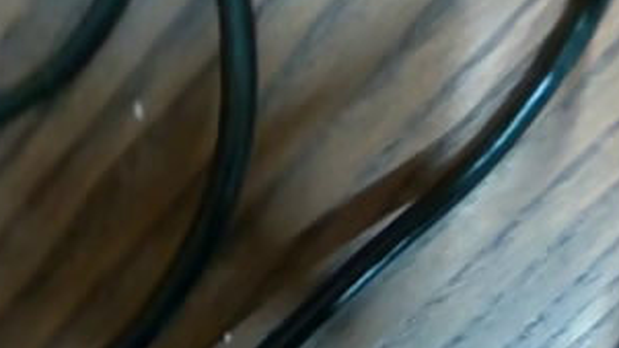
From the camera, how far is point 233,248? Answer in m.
0.109 m
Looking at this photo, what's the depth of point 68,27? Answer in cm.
10.3 cm
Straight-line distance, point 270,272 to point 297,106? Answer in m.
0.027 m
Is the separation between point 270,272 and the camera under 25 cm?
Yes
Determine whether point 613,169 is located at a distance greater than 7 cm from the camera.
Yes
